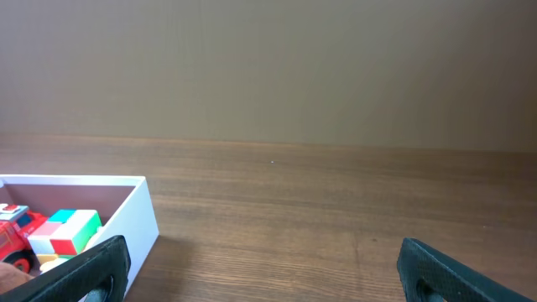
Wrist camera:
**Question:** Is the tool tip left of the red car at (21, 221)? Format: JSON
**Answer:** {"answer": false}

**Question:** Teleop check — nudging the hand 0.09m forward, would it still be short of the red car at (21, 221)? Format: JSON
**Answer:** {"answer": true}

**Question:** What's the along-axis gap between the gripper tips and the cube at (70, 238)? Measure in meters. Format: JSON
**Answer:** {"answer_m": 0.153}

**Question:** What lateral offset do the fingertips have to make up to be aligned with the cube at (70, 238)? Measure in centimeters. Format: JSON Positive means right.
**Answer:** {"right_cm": -21.4}

